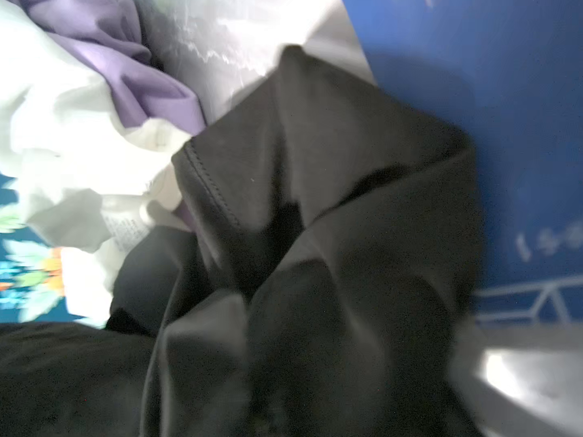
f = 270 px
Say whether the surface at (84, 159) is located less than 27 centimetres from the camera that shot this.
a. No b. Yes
b.
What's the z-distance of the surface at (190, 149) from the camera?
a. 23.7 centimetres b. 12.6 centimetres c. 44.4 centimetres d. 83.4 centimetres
b.
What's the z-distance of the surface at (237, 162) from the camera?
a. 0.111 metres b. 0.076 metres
a.
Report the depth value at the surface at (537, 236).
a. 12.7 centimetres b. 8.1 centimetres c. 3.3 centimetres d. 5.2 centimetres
d.
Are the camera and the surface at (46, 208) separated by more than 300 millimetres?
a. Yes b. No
b.
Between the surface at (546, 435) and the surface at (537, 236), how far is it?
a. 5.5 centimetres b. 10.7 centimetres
a.
